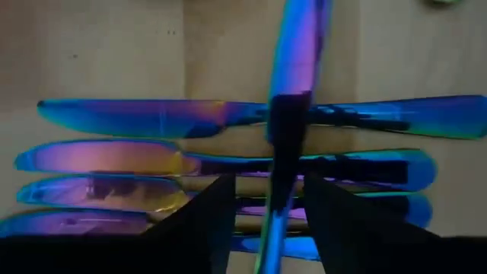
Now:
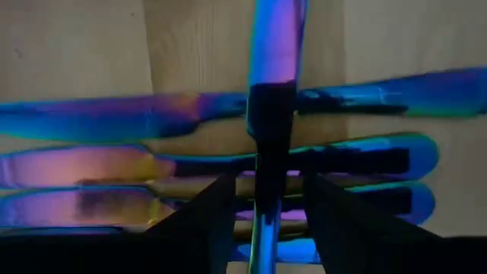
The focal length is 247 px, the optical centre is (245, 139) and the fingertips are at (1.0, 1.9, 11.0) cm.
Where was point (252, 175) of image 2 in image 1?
[266, 176]
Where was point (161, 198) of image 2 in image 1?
[184, 190]
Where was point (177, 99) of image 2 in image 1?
[204, 105]
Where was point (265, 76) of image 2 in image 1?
[284, 86]
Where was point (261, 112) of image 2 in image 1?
[279, 119]
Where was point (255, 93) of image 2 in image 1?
[274, 102]
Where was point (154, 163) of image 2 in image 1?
[181, 159]
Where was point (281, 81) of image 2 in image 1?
[299, 92]
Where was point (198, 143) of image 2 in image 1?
[222, 145]
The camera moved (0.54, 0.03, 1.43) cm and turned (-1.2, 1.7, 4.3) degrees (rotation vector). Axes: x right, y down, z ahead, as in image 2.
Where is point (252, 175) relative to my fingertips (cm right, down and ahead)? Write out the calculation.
Same point in image 1: (266, 176)
Lens distortion: small
With the camera's turn undone = (266, 176) rotated by (1.2, -1.7, -4.3) degrees = (261, 169)
Disparity in x = 261 - 252 = 9 px, too small to triangulate
Depth ≈ 11.5 cm
Right of the camera = (x - centre x) · depth / focal length = (252 - 245) · 11.5 / 247 = 0.3 cm
Down from the camera = (y - centre y) · depth / focal length = (175 - 139) · 11.5 / 247 = 1.7 cm
From the fingertips = (right, down, depth) - fingertips = (0.3, 1.7, 11.5) - (1.0, 1.9, 11.0) = (-0.7, -0.2, 0.5) cm
If I closed now, would that point be between the fingertips? maybe
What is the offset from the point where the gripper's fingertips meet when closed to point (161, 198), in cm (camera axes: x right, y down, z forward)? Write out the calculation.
Same point in image 1: (184, 190)
Lens distortion: small
With the camera's turn undone = (184, 190) rotated by (1.2, -1.7, -4.3) degrees = (180, 190)
Disparity in x = 180 - 161 = 19 px
Pixels from centre = 180 - 245 = -65 px
Depth = (focal length · move right - pixels from centre · move ahead) / disparity = (247 · 0.54 - (-65) · 1.43) / 19 = (133.38 - (-92.95)) / 19 = 226.33 / 19 = 11.9 cm
Right of the camera = (x - centre x) · depth / focal length = (161 - 245) · 11.9 / 247 = -4.0 cm
Down from the camera = (y - centre y) · depth / focal length = (198 - 139) · 11.9 / 247 = 2.8 cm
From the fingertips = (right, down, depth) - fingertips = (-4.0, 2.8, 11.9) - (1.0, 1.9, 11.0) = (-5.0, 0.9, 0.9) cm
If I closed now, would that point be between the fingertips? no
